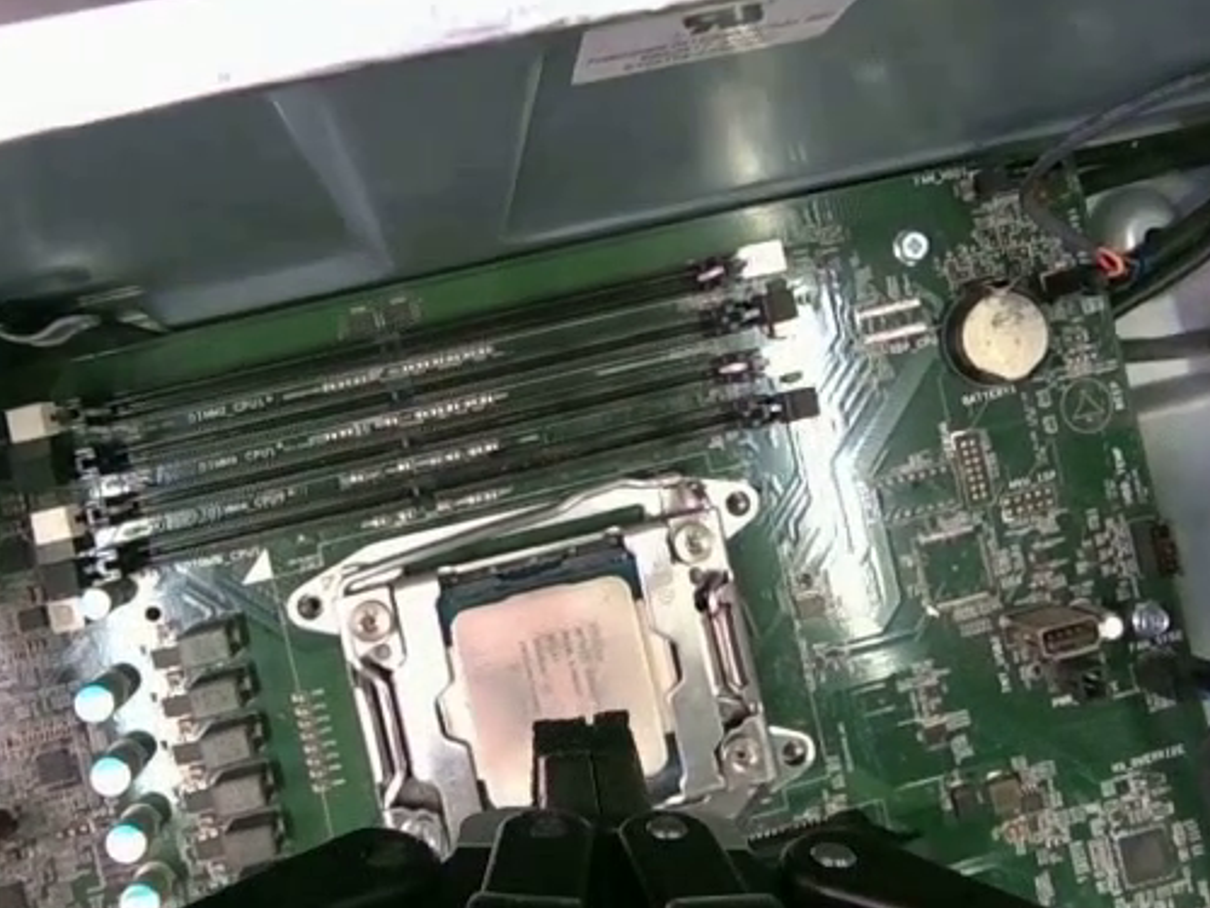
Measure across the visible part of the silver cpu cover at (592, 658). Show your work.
Real span ≈ 8.3 cm
Edges: (354, 688), (745, 640)
Span in pixels = sqrt((745 - 354)^2 + (688 - 640)^2) = 394 px
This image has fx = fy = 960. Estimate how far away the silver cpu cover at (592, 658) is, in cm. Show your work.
Depth = focal length * real span / span in pixels = 960 * 8.3 / 394 = 20.2 cm
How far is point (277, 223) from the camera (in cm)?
14.5
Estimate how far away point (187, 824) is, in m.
0.199
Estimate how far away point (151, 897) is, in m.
0.192
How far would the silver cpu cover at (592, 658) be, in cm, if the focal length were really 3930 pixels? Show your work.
Depth = focal length * real span / span in pixels = 3930 * 8.3 / 394 = 82.8 cm
